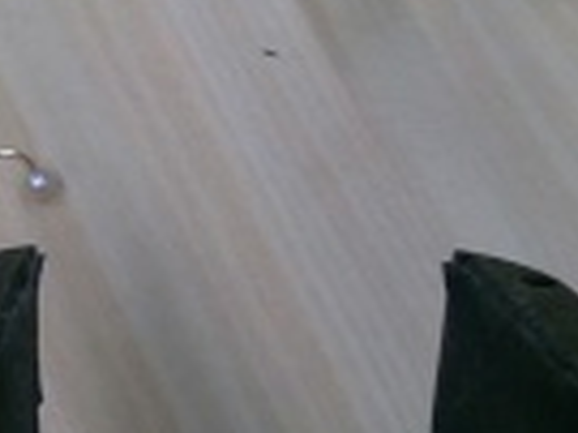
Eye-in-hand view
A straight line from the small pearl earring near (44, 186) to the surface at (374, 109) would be 6.0cm long.
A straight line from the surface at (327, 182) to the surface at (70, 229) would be 4.6cm long.
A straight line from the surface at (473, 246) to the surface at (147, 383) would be 6.2cm long.
